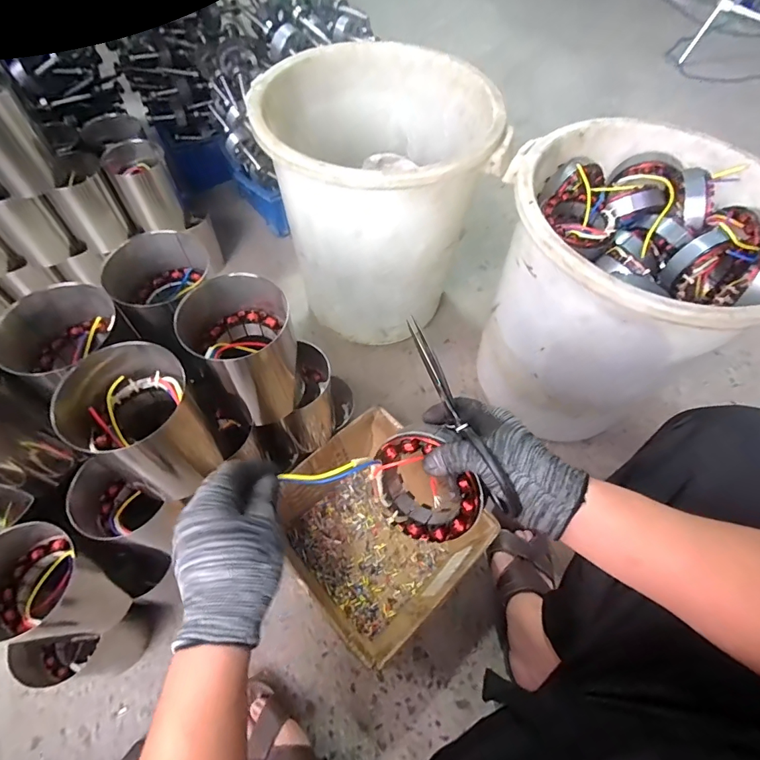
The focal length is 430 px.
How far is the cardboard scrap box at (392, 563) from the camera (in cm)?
75.4
